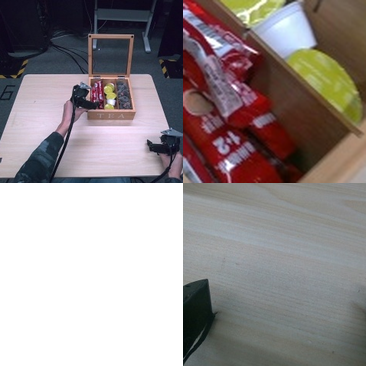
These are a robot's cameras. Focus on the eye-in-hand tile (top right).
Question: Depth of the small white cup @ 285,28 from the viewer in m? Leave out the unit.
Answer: 0.210

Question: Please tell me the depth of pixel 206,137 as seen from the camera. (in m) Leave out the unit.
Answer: 0.156

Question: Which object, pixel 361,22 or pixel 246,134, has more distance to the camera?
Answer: pixel 361,22

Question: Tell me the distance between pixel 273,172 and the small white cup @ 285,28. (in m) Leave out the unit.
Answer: 0.084

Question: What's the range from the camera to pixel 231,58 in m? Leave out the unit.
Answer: 0.172

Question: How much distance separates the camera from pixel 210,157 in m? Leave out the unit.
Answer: 0.155

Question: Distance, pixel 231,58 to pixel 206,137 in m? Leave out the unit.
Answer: 0.040

